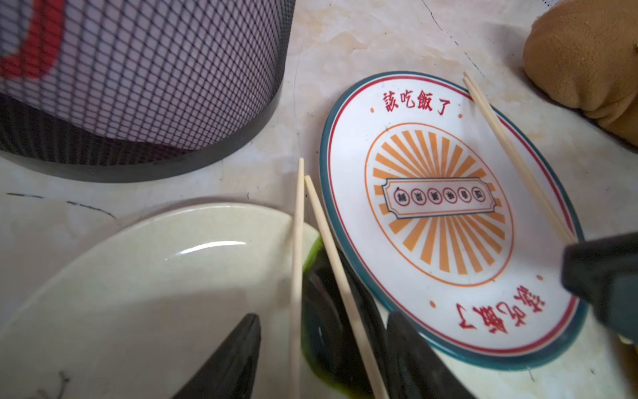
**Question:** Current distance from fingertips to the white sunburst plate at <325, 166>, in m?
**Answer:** 0.077 m away.

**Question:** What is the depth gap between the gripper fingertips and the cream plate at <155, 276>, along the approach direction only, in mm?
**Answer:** Something like 14 mm.

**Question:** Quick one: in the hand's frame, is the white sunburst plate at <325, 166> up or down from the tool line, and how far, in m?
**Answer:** It's 0.044 m up in the gripper's frame.

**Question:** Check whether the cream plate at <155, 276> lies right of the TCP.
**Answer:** No

